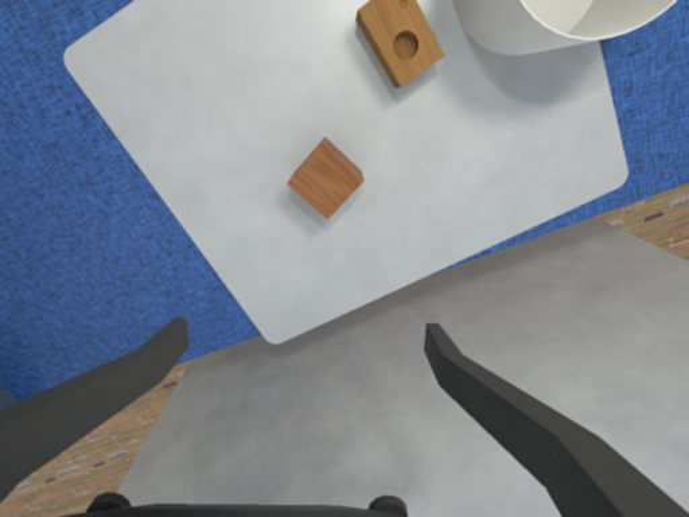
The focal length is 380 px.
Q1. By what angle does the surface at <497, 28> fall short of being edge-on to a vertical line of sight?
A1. 0°.

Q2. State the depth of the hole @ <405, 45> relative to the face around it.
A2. 0.6 in.

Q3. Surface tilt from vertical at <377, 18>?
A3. 90°.

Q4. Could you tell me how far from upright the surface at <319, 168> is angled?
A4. 90°.

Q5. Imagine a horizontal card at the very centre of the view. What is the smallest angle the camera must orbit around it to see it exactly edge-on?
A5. 67°.

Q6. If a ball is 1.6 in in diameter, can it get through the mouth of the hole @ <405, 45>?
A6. No.

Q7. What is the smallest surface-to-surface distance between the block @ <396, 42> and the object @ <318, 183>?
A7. 3.5 in.

